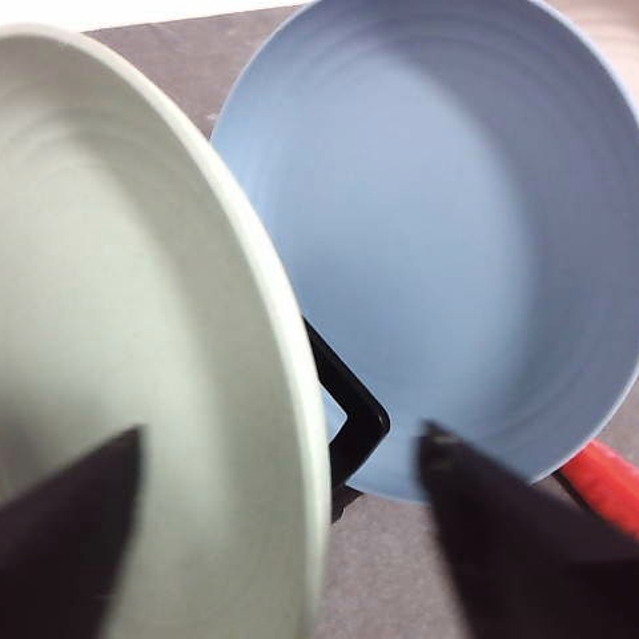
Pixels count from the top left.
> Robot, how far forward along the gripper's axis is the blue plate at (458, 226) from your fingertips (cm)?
Roughly 12.2 centimeters.
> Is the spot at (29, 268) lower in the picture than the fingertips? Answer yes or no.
No.
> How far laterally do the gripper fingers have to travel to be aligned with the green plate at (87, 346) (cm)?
For the green plate at (87, 346): 6.0 centimeters left.
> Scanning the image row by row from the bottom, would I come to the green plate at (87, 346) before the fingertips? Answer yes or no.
No.
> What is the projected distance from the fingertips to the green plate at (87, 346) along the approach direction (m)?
Roughly 0.058 meters ahead of the tips.
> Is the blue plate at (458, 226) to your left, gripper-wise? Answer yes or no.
No.
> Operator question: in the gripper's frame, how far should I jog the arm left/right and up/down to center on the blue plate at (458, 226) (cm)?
It's 7.0 centimeters right and 2.3 centimeters up in the gripper's frame.
